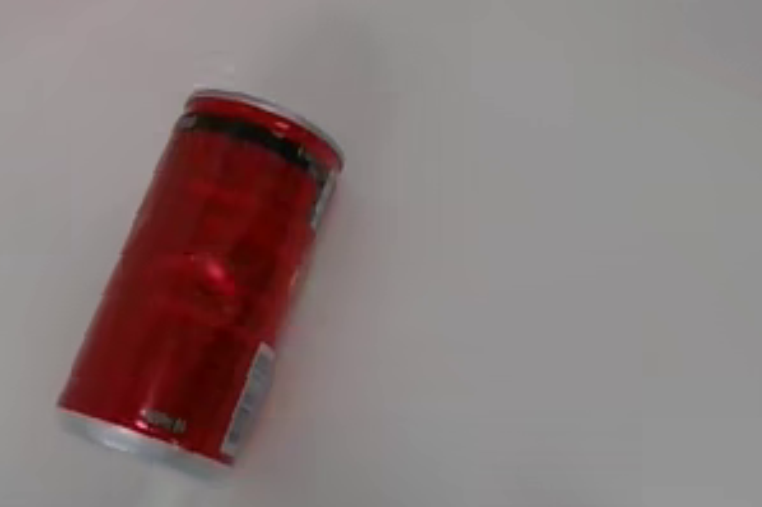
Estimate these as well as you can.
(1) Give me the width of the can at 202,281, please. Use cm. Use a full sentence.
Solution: The estimated width of the can at 202,281 is 5.2 centimeters.
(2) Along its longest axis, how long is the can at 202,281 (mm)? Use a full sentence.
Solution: The longest side of the can at 202,281 is approximately 102 millimeters.
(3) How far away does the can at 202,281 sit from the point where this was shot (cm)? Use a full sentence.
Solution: The can at 202,281 sits 27.9 centimeters from the camera.
